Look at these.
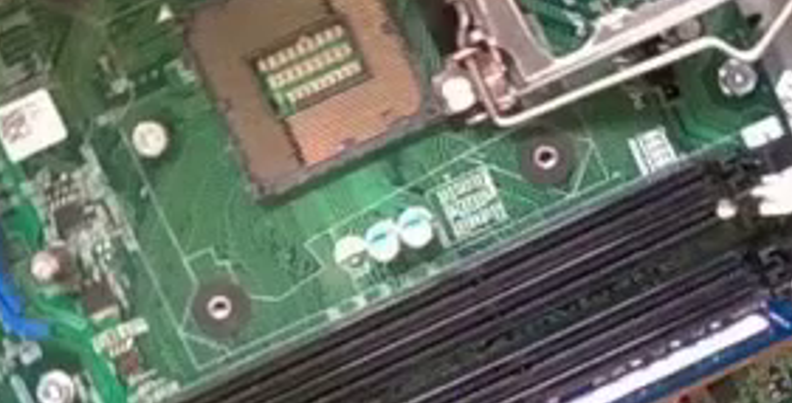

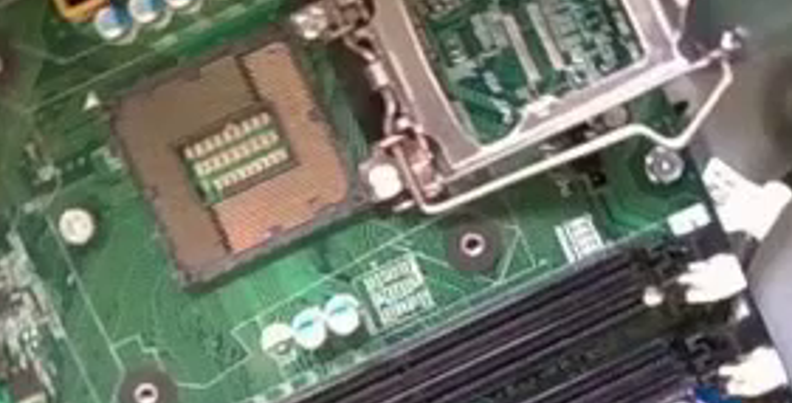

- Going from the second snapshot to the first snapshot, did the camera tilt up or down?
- Down
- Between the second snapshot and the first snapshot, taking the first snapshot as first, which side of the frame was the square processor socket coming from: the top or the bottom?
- The top
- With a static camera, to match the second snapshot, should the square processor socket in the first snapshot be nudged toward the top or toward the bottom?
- Toward the bottom
